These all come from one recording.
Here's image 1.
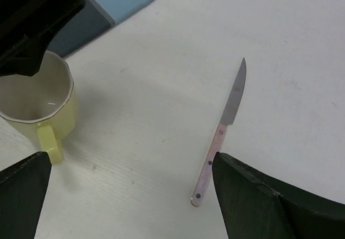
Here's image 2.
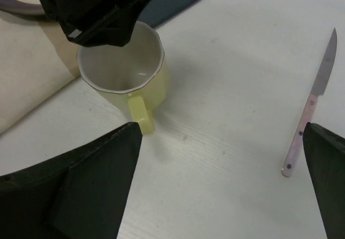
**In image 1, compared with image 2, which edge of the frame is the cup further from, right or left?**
Right.

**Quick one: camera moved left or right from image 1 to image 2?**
Left.

